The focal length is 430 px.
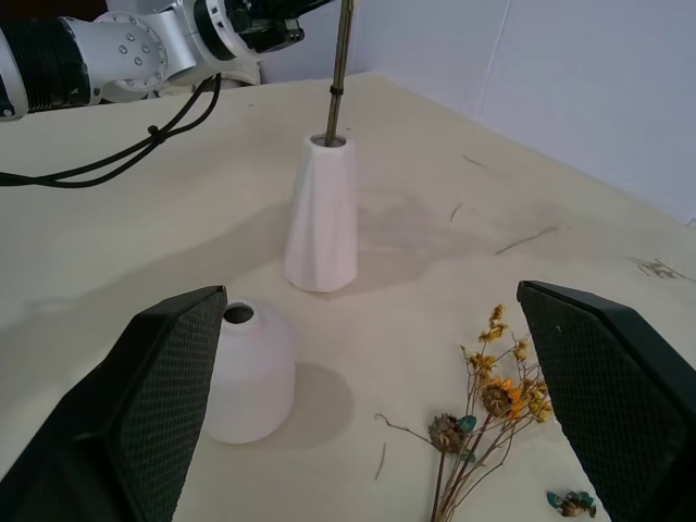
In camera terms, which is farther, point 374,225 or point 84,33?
point 374,225

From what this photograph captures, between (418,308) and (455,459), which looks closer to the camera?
(455,459)

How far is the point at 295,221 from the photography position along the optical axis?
387 mm

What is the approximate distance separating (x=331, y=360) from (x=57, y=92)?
28.0 centimetres

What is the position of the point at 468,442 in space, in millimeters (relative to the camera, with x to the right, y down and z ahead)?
(89, 128, 300)

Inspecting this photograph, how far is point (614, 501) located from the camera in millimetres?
68

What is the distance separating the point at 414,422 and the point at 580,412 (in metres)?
0.263

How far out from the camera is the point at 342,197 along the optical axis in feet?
1.216

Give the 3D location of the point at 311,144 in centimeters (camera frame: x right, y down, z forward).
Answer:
(-2.5, -9.5, 34.8)

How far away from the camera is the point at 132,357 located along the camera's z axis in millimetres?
66

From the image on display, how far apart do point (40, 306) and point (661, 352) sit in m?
0.441

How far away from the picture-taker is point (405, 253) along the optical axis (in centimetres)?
48.5

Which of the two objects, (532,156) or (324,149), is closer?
(324,149)

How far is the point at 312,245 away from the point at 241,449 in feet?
0.581

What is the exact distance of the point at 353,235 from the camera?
0.400 metres

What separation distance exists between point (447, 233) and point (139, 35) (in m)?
0.375

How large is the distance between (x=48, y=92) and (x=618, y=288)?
562 millimetres

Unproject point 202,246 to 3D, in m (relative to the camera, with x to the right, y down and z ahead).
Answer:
(-0.148, -0.016, 0.456)

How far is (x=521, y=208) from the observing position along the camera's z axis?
0.592 metres

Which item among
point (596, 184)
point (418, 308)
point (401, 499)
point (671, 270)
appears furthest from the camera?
point (596, 184)

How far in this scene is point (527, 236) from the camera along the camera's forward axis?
540 mm

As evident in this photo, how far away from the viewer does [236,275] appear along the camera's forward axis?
42.8cm

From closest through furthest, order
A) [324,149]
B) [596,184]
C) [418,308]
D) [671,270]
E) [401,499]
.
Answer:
[401,499] < [324,149] < [418,308] < [671,270] < [596,184]
